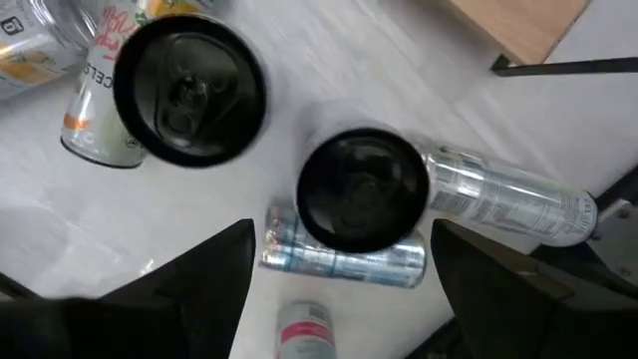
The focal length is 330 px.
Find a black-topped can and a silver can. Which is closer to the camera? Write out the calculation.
Black-topped can: pixel (189, 85), depth ≈ 11.3 cm
Silver can: pixel (485, 192), depth ≈ 24.1 cm
Comparison: 11.3 < 24.1
Closer to the camera: black-topped can
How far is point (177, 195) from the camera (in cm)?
28.7
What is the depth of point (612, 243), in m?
0.286
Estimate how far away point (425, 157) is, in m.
0.245
